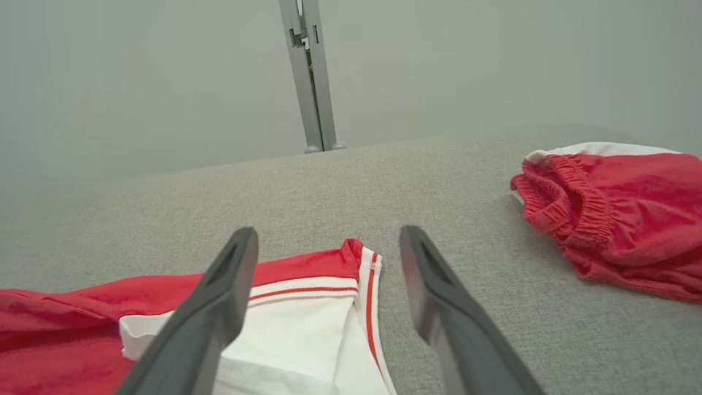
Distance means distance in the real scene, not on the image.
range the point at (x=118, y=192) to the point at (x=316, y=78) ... 487 mm
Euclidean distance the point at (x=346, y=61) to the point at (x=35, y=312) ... 706 mm
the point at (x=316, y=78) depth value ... 809 mm
